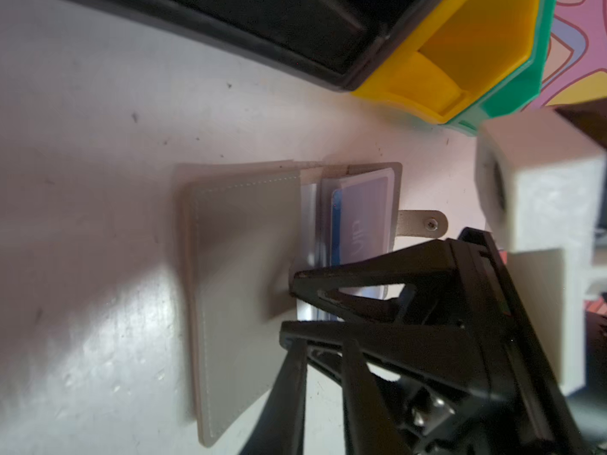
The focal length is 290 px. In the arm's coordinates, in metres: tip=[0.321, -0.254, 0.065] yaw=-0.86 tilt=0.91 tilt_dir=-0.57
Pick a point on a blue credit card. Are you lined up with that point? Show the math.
Blue credit card: pixel (359, 226)
Spot straight below the gripper: (230, 300)
Error right in the image ≈ 0.085 m
Error up in the image ≈ 0.011 m
Image right, in the arm's axes = (cos(yaw), sin(yaw)) = (cos(-0.86), sin(-0.86)) = (0.652, -0.758)
Image up, in the arm's axes = (-sin(yaw), cos(yaw)) = (0.758, 0.652)
Move = error right * image right + error up * image up = 0.085 * (0.652, -0.758) + 0.011 * (0.758, 0.652) = (0.064, -0.057) m
Target = tip + move = (0.321, -0.254) + (0.064, -0.057) = (0.385, -0.311) m
Length of the move = sqrt(0.064^2 + (-0.057)^2) = 0.086 m
Lined up (within 0.02 m)? 0.086 >= 0.02, so no
